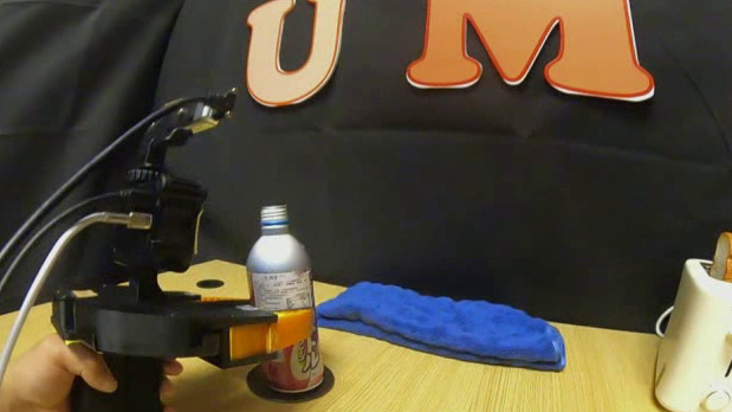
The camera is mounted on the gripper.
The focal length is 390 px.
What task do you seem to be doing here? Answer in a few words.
Grasping or placing a bottle
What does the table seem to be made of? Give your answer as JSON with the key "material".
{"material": "wood"}
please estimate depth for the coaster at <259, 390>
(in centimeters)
34
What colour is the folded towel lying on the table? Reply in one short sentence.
The folded towel is blue.
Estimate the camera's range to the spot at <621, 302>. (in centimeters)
46
